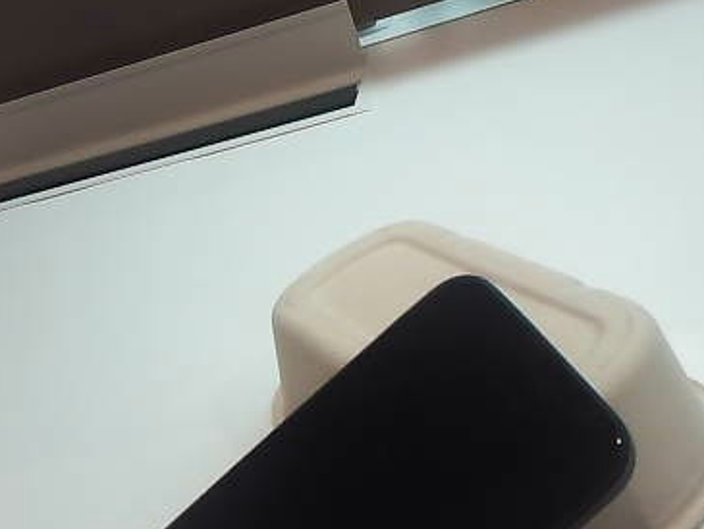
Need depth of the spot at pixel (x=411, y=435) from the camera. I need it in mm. 242 millimeters.
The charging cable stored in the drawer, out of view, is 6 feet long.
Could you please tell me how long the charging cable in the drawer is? The charging cable in the drawer is 6 feet long.
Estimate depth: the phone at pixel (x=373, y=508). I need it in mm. 237 millimeters.
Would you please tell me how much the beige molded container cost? Sorry, the photo can't show its price.
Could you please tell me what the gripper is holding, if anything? Sorry, I can't tell; no gripper is clearly visible.
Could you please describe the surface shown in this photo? It is a plain, smooth, white surface.
